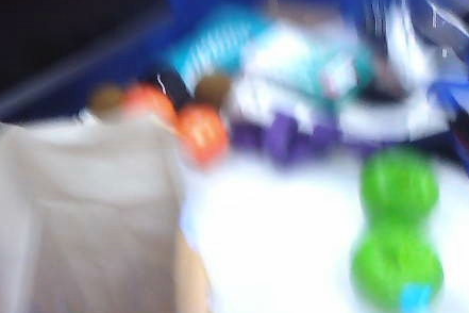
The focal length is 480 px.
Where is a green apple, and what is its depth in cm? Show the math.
Location: (399, 188)
Opposite edges: (362, 186), (438, 186)
Apparent size = 438 - 362 = 76 px
Physical size ≈ 7.5 cm
Depth = focal length · physical size / apparent size = 480 · 7.5 / 76 = 47.4 cm
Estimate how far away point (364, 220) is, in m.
0.55
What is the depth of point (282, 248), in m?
0.54
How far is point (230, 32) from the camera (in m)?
0.84
